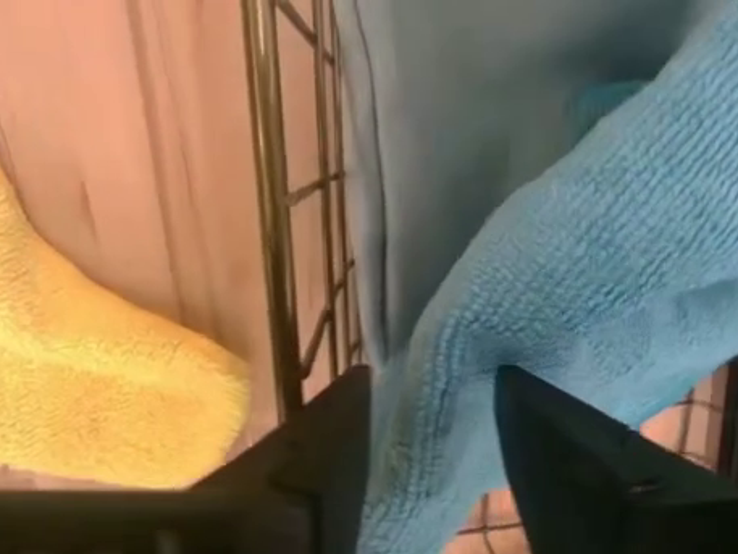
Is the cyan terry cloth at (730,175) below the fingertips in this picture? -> No.
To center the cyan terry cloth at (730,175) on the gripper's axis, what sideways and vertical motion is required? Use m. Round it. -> The gripper should go 0.06m right and 0.04m up.
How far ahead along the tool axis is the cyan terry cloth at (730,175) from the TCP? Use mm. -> 7mm forward.
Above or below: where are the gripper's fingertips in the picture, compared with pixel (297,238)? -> The gripper's fingertips appear below pixel (297,238) in the picture.
